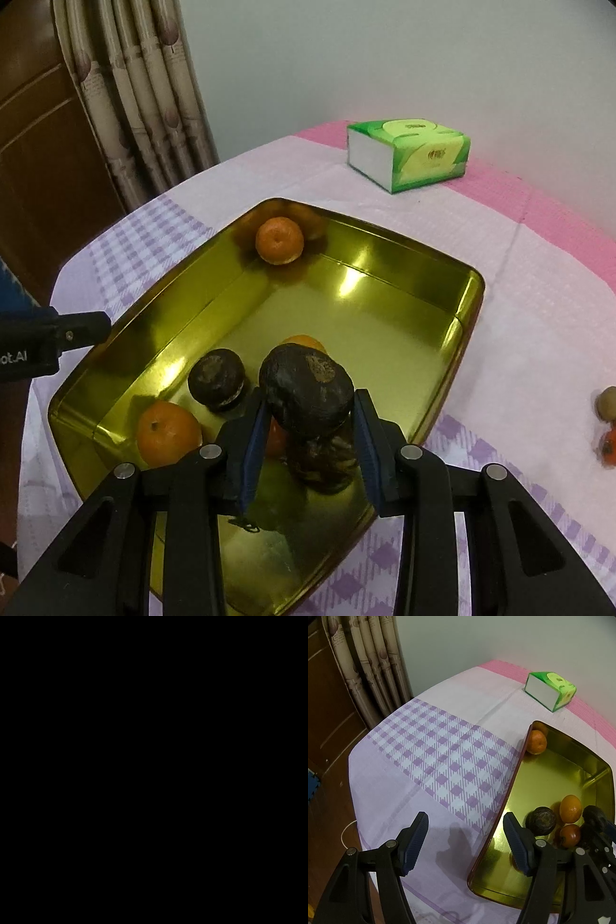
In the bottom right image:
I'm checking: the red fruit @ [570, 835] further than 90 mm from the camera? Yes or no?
Yes
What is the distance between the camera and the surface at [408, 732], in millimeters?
243 mm
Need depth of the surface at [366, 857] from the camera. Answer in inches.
2.4 in
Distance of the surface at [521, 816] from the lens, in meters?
0.170 m
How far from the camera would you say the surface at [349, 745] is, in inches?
37.2 in
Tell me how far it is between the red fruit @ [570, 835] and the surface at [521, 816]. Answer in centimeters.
7.4 cm
